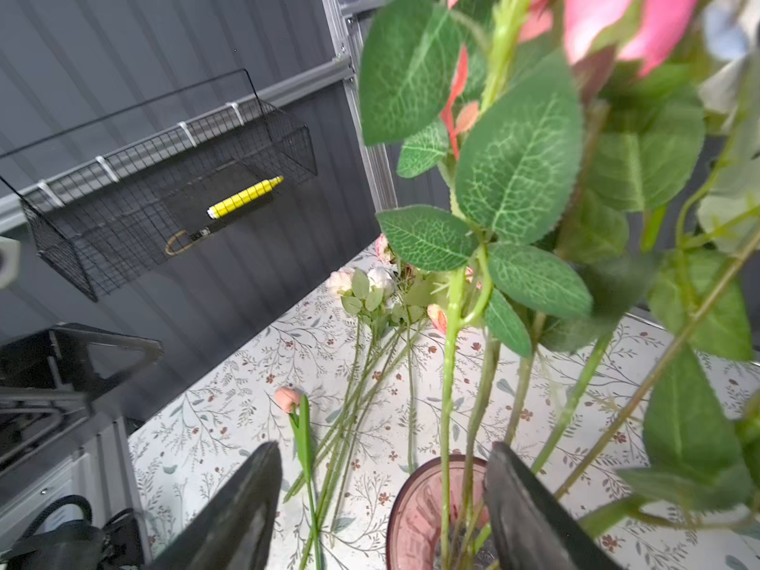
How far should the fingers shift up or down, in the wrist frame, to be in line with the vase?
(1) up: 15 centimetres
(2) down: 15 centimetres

(2) down: 15 centimetres

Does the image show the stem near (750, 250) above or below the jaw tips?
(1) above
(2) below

(1) above

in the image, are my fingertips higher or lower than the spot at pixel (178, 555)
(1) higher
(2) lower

(1) higher

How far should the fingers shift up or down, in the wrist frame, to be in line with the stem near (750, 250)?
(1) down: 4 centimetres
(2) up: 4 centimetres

(2) up: 4 centimetres

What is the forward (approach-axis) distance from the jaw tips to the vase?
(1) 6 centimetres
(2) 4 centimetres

(1) 6 centimetres

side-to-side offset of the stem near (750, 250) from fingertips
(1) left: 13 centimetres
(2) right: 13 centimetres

(2) right: 13 centimetres

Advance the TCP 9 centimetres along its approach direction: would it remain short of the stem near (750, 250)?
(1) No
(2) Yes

(1) No

